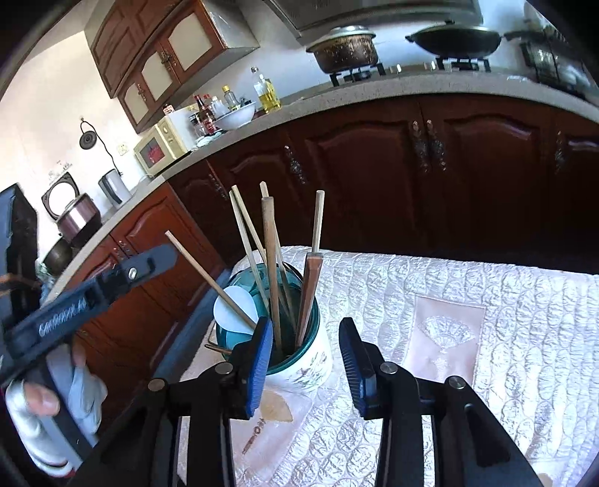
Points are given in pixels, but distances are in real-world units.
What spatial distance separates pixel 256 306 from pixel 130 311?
3.389 ft

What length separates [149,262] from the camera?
13.1 centimetres

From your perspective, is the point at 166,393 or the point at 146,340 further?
the point at 146,340

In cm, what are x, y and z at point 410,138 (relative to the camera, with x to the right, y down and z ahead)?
(28.5, -33.5, 49.0)

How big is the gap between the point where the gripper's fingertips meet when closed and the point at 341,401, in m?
0.187

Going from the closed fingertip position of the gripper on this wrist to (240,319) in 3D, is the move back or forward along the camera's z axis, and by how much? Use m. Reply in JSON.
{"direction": "forward", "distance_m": 0.132}

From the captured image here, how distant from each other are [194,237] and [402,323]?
1224 mm

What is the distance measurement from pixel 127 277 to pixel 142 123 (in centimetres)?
173.2

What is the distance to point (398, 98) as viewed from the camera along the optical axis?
0.420 meters

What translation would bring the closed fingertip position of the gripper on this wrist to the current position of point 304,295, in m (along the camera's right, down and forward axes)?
(0.001, -0.016, 0.028)

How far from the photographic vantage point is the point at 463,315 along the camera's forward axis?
24.1 cm

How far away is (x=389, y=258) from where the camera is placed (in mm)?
318

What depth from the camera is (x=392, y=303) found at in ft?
0.984

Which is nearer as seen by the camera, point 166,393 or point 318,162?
point 166,393

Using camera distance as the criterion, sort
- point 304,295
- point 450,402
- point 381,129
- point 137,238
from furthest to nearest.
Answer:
point 137,238
point 381,129
point 304,295
point 450,402

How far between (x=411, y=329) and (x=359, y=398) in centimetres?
24.2

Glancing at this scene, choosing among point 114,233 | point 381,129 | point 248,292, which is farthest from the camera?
point 114,233

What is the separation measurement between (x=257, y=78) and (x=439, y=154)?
873 millimetres

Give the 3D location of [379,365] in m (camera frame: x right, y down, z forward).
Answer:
(0.030, 0.038, 0.080)

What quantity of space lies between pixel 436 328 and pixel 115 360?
1327mm

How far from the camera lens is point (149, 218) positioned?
3.177 ft

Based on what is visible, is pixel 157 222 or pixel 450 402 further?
pixel 157 222

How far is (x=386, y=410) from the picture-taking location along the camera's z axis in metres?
0.062

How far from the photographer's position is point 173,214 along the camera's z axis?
1.084m

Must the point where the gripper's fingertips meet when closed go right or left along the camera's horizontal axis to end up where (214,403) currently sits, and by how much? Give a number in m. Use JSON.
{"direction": "left", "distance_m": 0.028}

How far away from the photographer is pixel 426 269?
28.1 cm

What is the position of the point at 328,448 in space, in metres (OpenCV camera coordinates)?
(0.031, 0.216, 0.210)
